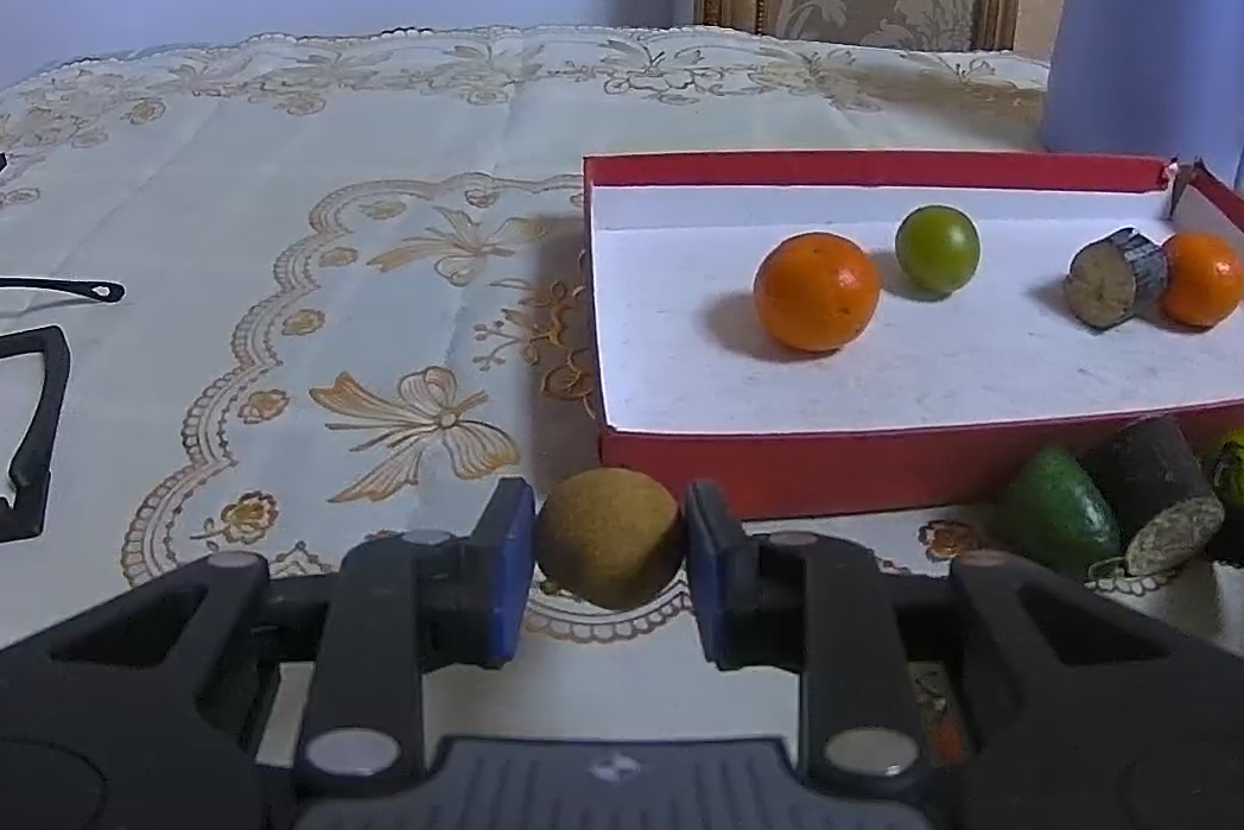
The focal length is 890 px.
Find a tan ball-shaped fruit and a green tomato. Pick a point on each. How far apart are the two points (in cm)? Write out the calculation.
Tan ball-shaped fruit: pixel (609, 537), depth ≈ 12.8 cm
Green tomato: pixel (938, 247), depth ≈ 32.9 cm
Gap in the image plane ≈ 13.7 cm
Depth gap = 32.9 - 12.8 = 20.1 cm
Straight-line distance = √(gap in the image plane² + depth gap²) = √(13.7² + 20.1²) = 24.3 cm
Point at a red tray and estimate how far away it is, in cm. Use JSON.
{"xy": [674, 296], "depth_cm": 34.2}
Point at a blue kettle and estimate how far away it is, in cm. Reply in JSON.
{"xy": [1169, 49], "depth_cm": 40.8}
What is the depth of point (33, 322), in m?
0.323
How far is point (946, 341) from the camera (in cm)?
31.5
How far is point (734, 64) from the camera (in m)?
0.617
